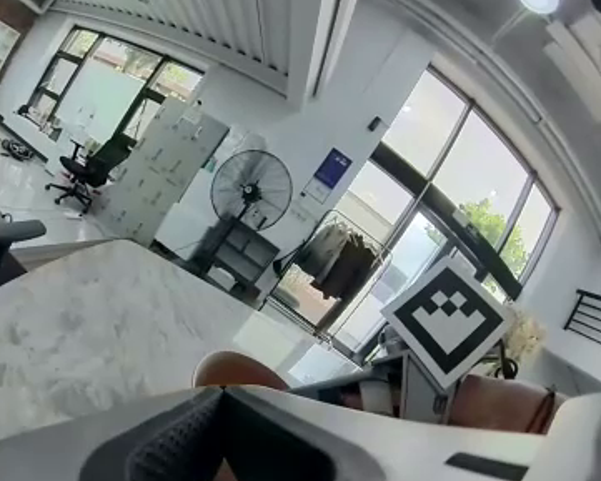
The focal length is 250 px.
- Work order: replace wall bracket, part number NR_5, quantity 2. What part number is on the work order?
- The part number on the work order is NR_5.
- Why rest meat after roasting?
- Resting lets the juices settle back into the meat so it stays moist when cut.
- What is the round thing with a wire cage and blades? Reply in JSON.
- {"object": "fan"}
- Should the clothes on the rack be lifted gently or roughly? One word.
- Gently
- Can you tell how far the point at x=262, y=119 is from the camera? A rough figure will do.
- The point at x=262, y=119 sits 10 feet from the camera.
- please estimate depth for the point at x=70, y=119
A rough figure will do.
- As far as I can tell, the point at x=70, y=119 is 8 feet from the camera.
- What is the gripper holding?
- The gripper doesn't appear to be holding anything.
- From this vantage point, how far off is the point at x=217, y=75? A rough figure will do.
- The point at x=217, y=75 lies at roughly 10 feet from the camera.
